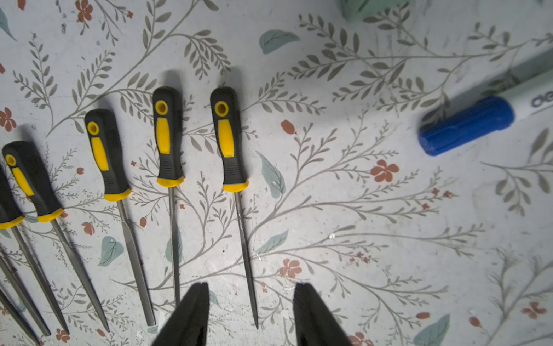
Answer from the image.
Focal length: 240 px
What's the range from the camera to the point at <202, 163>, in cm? 16.8 cm.
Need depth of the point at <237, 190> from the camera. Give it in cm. 15.8 cm.
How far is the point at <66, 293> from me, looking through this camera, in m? 0.215 m.
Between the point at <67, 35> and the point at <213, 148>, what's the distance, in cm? 12.7 cm.
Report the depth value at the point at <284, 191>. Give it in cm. 16.8 cm.
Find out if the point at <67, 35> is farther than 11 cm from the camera Yes.
